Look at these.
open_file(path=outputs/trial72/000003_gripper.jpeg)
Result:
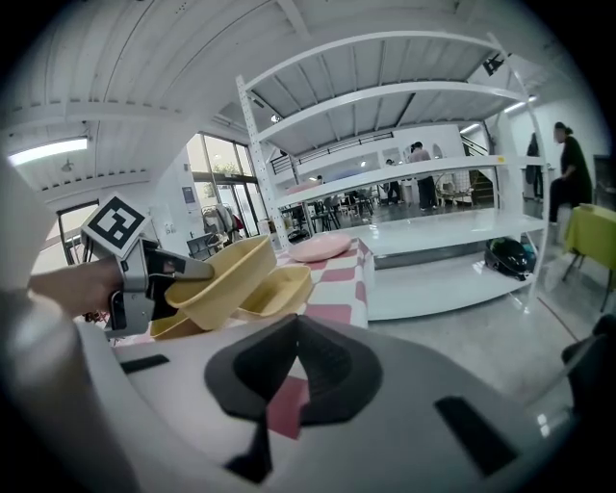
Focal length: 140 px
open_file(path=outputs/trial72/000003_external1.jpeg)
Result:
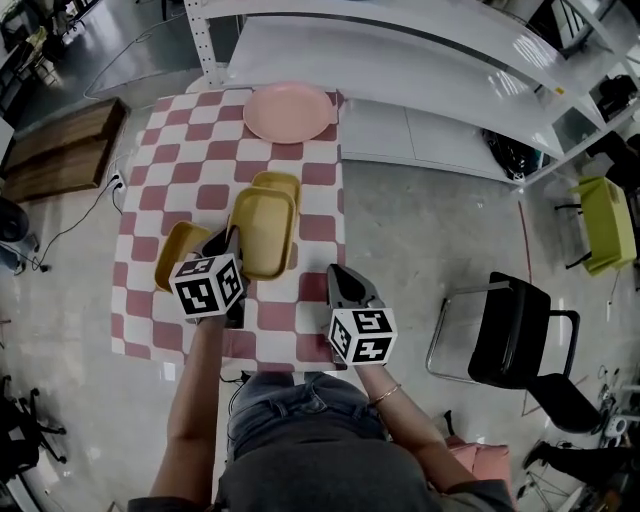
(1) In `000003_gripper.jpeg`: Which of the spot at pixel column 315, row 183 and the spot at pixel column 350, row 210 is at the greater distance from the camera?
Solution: the spot at pixel column 350, row 210
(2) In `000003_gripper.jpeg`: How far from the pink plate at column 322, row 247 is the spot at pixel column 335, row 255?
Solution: 9.3 cm
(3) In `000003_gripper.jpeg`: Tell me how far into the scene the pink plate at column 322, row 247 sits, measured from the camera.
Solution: 56.4 cm
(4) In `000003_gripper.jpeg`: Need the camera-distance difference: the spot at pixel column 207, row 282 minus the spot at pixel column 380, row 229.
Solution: -78.5 cm
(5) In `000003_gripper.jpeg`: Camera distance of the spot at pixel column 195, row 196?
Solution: 323.2 cm
